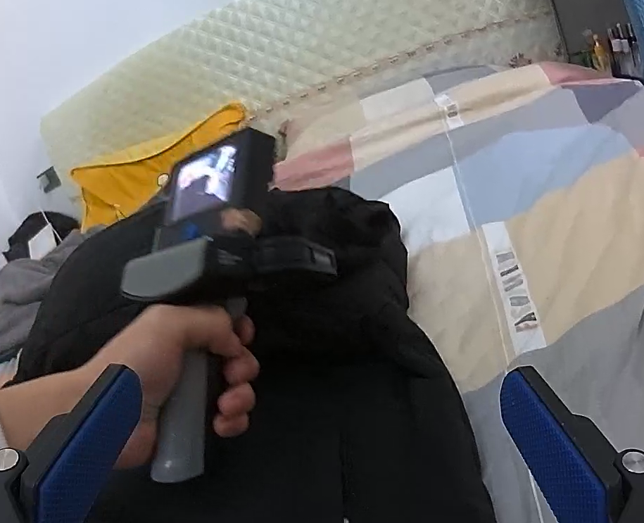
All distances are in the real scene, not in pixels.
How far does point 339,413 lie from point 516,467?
0.418 feet

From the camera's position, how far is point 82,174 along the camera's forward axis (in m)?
1.230

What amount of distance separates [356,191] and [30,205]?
1574 mm

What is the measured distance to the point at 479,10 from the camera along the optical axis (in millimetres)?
1001

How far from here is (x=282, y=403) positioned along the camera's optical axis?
1.010 feet

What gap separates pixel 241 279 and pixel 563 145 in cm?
53.0

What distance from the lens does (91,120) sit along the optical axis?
1255 millimetres

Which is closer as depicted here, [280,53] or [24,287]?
[24,287]

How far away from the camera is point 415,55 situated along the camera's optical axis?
3.533 ft

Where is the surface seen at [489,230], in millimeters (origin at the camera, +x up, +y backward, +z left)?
(35, -477, -194)

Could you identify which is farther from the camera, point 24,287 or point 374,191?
point 24,287

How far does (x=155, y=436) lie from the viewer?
21.2cm

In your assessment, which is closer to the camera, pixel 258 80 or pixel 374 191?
pixel 374 191

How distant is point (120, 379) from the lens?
101 millimetres

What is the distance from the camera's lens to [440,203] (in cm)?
55.3

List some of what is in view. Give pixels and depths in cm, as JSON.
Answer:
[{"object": "yellow pillow", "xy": [152, 168], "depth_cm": 117.7}, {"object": "black puffer jacket", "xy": [307, 478], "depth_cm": 24.6}, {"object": "quilted headboard", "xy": [321, 55], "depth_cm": 111.1}]

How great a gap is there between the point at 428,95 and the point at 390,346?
74.2cm

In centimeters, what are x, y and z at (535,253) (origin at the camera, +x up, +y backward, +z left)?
(0.6, -40.2, -21.5)
